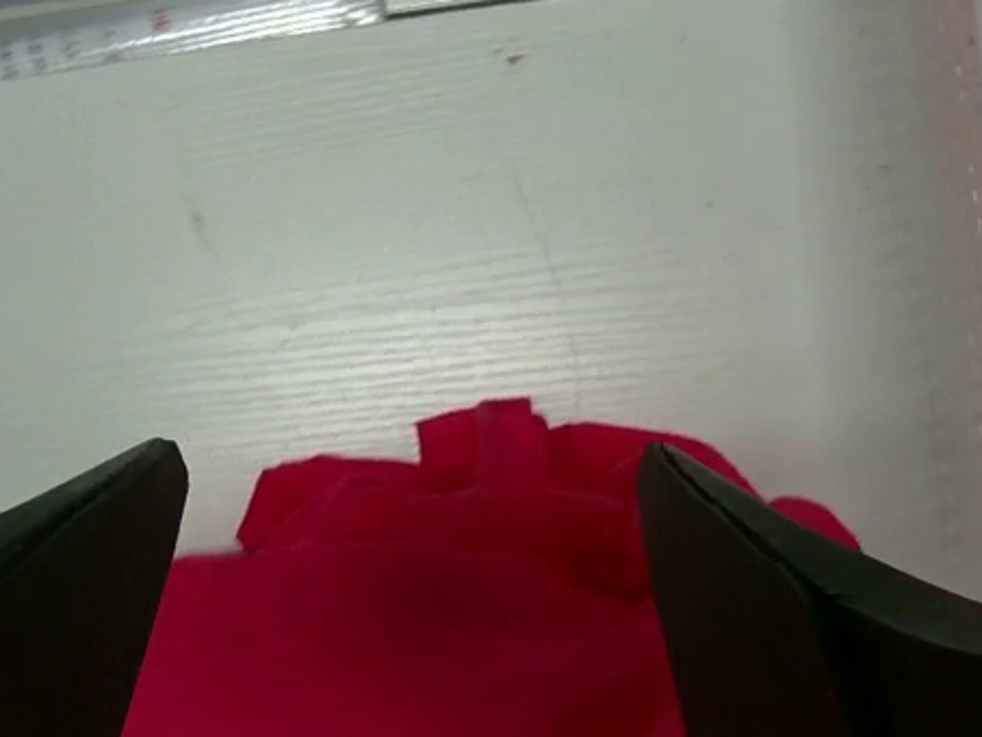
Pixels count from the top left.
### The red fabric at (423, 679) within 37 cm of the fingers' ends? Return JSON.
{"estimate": true}

